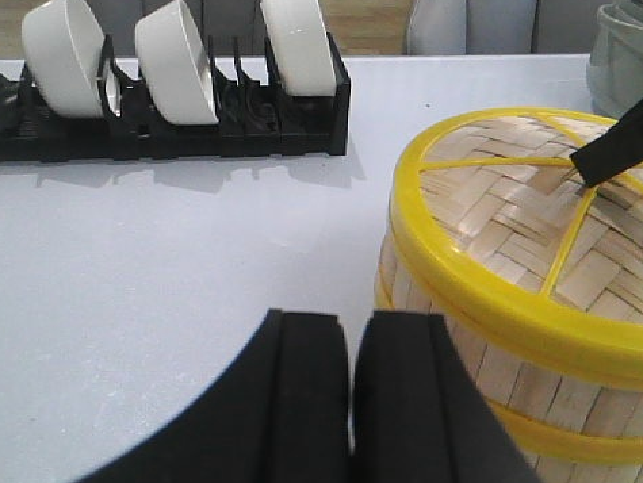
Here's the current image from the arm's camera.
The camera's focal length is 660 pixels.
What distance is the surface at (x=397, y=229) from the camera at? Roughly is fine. Roughly 35 cm.
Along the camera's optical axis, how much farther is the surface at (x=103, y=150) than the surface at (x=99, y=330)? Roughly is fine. Roughly 15 cm.
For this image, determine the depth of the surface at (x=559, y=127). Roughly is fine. Roughly 41 cm.
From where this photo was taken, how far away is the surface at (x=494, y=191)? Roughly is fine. Roughly 35 cm.
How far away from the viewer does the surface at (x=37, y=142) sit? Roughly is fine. Roughly 60 cm.
